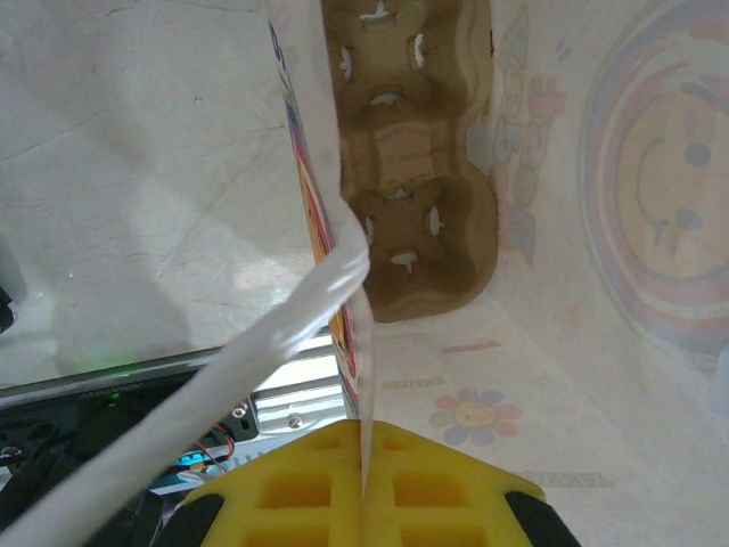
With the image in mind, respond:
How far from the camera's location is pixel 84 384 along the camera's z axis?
13.50 inches

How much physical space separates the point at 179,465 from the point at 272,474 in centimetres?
36.7

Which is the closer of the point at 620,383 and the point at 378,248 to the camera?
the point at 620,383

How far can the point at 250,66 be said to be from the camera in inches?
10.86

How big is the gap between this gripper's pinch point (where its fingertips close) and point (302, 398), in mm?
292

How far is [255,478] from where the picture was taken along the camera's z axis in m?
0.067

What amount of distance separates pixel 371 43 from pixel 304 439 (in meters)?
0.252

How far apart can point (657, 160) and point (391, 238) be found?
172 millimetres

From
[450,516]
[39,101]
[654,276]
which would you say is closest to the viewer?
[450,516]

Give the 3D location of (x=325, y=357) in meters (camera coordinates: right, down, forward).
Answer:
(-0.026, 0.066, 0.360)

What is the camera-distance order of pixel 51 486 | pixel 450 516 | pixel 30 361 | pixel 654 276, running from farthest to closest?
pixel 30 361, pixel 51 486, pixel 654 276, pixel 450 516

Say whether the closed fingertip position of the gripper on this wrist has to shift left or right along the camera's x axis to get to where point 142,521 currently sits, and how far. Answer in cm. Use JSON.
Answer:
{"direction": "left", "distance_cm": 12.2}

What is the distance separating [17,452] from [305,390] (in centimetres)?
23.4

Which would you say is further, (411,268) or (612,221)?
(411,268)

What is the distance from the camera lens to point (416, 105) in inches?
10.73

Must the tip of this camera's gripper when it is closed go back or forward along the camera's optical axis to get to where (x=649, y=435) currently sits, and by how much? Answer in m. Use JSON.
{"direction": "forward", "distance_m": 0.074}

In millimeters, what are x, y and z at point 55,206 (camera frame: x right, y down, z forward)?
(-200, -45, 292)

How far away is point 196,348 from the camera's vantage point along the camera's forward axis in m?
0.343

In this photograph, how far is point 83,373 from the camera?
0.339m

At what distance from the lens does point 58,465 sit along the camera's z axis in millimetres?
247

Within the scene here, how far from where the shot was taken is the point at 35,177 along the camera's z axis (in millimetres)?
284

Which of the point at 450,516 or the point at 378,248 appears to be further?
the point at 378,248

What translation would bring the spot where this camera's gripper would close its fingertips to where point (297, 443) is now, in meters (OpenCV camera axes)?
(-0.011, -0.006, -0.014)

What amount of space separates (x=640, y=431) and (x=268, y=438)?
0.293 m

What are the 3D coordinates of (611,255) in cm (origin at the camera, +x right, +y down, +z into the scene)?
(10.6, -0.8, 18.6)

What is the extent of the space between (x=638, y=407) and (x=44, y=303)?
36.3cm

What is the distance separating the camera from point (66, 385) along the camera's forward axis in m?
0.341
